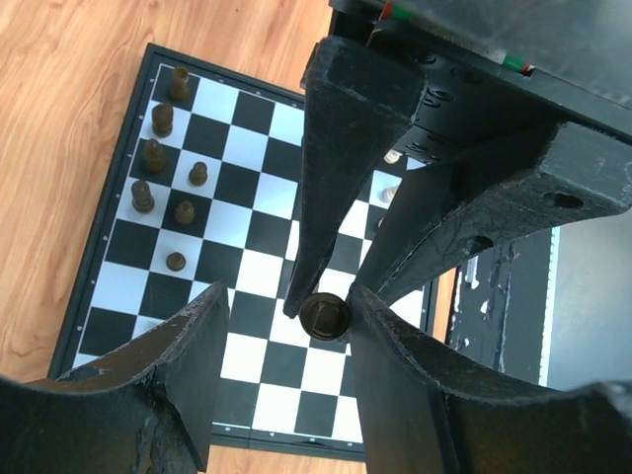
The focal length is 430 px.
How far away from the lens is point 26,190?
1.081 feet

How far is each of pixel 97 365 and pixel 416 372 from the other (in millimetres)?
58

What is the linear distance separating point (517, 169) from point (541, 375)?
0.47m

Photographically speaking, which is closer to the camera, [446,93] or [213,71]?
[446,93]

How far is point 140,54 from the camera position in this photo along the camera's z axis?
38.2 centimetres

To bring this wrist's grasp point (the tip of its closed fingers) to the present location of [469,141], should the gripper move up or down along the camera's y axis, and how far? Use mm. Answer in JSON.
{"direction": "up", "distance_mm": 45}

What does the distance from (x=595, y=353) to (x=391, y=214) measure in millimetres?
470

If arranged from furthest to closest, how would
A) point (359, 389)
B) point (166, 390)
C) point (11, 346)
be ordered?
point (11, 346) → point (359, 389) → point (166, 390)

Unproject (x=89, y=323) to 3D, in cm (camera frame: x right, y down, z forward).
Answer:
(-17.2, 6.5, 31.2)

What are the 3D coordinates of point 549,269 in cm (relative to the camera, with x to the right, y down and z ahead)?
(26.8, 3.7, 50.5)

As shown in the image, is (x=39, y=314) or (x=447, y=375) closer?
(x=447, y=375)

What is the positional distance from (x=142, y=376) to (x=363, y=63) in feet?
0.22

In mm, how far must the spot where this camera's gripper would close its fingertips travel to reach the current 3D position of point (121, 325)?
227

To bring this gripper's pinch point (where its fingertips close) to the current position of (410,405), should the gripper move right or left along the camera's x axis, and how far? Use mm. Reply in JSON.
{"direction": "right", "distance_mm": 26}

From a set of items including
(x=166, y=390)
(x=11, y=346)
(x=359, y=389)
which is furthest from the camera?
(x=11, y=346)

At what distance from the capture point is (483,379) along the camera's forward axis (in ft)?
0.24

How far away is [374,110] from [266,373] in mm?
309

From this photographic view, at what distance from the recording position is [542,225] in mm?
104

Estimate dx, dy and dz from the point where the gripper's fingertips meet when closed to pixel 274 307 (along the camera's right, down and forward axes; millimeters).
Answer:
(-27, 42, 215)

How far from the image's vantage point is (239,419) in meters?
0.34

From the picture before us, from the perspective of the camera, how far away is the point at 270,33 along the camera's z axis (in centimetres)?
43.2

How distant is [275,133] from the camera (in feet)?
1.29

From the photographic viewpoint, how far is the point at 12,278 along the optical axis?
31.6cm

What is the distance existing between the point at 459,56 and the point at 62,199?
34.9 centimetres

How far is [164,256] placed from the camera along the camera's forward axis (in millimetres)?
340

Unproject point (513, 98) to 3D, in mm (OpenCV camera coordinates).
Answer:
(38, -27, 85)
